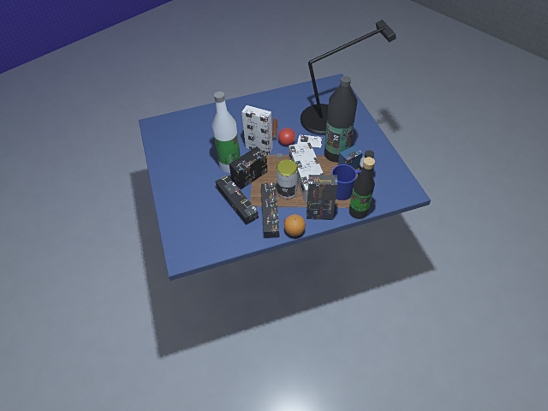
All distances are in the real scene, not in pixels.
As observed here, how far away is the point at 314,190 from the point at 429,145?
1500mm

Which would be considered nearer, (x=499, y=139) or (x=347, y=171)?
(x=347, y=171)

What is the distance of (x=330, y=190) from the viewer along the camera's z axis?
1.206 metres

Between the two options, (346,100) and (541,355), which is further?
(541,355)

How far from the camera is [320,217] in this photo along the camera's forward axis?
1.312m

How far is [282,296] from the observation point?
6.254 ft

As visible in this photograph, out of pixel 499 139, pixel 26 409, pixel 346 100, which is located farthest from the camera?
pixel 499 139

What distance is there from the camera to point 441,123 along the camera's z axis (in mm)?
2557

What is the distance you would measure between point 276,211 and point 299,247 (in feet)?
2.588

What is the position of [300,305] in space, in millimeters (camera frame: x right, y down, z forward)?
(116, 444, 1879)

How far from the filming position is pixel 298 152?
1402 millimetres

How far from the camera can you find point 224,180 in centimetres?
138.3

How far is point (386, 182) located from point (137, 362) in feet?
4.052

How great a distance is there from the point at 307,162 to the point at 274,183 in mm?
129

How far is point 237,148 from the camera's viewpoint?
1.391 m

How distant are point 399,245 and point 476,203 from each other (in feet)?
1.657

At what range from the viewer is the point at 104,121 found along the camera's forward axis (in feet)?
8.723

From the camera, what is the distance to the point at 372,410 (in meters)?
1.613

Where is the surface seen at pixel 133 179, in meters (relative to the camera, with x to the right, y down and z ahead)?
(-0.786, -0.146, 2.357)

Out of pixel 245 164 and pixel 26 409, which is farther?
pixel 26 409

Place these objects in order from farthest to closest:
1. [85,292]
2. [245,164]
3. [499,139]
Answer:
[499,139], [85,292], [245,164]

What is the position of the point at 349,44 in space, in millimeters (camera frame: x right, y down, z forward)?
(245, -519, 1367)

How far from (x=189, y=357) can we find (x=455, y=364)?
1.083 meters
